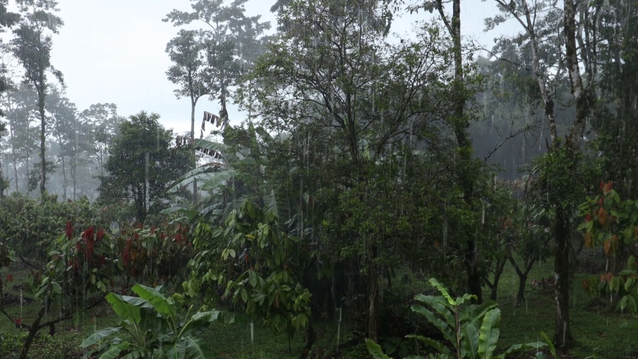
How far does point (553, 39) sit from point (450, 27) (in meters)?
11.6

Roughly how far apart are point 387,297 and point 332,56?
12.4ft

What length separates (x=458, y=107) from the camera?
7794 mm

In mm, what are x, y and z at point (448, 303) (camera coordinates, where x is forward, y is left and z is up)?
(4042, -878, -847)

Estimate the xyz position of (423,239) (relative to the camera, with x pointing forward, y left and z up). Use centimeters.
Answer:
(730, -128, -74)

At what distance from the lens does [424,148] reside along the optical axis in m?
8.00

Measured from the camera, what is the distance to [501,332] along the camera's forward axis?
397 inches

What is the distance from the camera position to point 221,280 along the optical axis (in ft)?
24.3

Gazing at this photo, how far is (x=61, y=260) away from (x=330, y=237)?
352 cm

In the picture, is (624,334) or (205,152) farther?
(205,152)

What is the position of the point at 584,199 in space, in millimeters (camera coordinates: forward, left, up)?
(8505, -3735, -287)

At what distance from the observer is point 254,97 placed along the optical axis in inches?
303

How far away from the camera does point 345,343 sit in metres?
8.36

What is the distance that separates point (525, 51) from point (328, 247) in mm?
16223

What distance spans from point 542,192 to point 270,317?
15.7ft

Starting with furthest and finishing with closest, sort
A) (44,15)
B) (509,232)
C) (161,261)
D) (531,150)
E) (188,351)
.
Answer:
(531,150) > (44,15) > (509,232) > (161,261) > (188,351)

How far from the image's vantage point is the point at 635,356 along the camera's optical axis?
8.65m

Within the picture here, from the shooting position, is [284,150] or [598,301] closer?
[284,150]

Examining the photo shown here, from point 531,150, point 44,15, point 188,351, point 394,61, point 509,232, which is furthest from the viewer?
point 531,150

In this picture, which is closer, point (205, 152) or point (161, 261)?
point (161, 261)

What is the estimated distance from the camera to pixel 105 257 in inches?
307

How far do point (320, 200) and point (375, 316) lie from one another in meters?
1.68

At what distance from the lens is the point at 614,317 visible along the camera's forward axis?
11.3 meters
